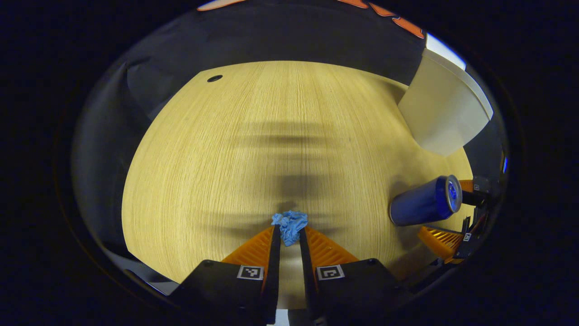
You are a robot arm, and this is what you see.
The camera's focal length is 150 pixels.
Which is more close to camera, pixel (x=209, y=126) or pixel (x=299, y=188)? pixel (x=299, y=188)
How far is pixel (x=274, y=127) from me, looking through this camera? 9.2 inches
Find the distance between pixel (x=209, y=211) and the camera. 6.6 inches
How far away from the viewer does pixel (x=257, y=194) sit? 7.2 inches
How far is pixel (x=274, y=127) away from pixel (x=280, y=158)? 2.6 inches
